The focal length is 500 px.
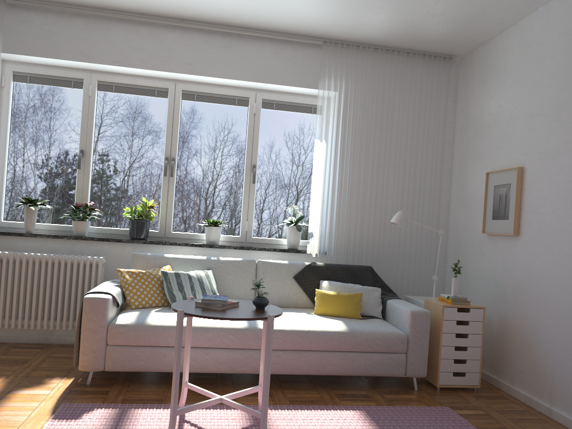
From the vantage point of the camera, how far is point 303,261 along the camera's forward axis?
4.63 m

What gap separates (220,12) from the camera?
4169 millimetres

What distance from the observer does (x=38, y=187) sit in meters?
4.49

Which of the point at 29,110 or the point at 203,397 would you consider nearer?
the point at 203,397

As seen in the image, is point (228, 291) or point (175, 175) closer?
point (228, 291)

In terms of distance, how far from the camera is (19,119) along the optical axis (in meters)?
4.46

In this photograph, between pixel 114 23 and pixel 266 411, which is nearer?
pixel 266 411

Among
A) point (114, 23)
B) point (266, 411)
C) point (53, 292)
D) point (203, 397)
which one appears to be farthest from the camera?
point (114, 23)

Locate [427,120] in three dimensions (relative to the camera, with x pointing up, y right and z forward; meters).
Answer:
(0.98, 1.35, 4.73)

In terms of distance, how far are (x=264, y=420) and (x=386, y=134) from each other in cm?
302

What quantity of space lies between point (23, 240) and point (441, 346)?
353cm

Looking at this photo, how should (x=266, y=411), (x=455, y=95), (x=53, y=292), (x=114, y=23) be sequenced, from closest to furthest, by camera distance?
(x=266, y=411)
(x=53, y=292)
(x=114, y=23)
(x=455, y=95)

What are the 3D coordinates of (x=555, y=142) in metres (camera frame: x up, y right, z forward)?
(0.56, 1.87, 3.45)

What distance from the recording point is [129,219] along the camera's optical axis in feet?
14.4

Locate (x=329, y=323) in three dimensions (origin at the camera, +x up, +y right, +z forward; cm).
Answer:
(-74, 32, 363)

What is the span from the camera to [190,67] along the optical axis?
14.6 ft

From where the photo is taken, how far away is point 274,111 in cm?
484

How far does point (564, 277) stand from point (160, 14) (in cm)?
380

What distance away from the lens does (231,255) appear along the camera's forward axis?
4522 mm

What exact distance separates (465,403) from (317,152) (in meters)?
2.42

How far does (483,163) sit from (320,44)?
1845mm

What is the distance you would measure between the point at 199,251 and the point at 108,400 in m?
1.68

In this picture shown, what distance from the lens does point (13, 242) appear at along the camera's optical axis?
4.22 m
